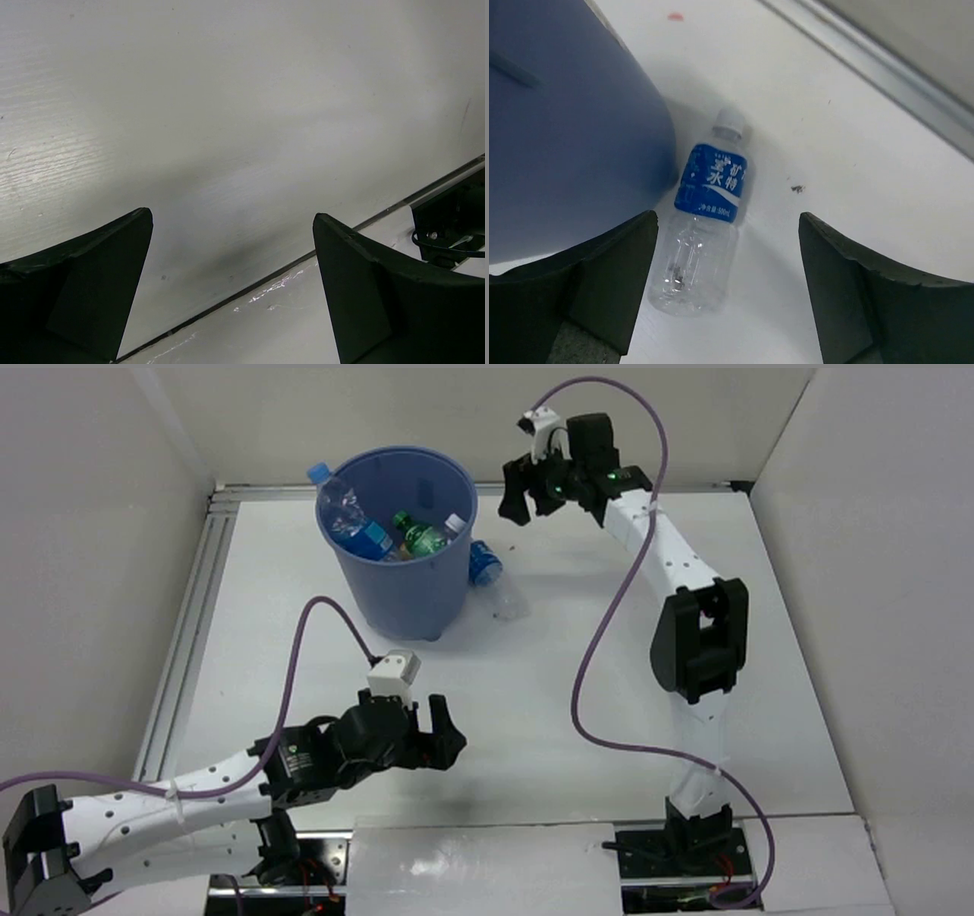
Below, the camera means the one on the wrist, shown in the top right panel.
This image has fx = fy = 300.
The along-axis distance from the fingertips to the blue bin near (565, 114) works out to 3.3 centimeters.
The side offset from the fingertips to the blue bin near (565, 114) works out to 7.8 centimeters left.
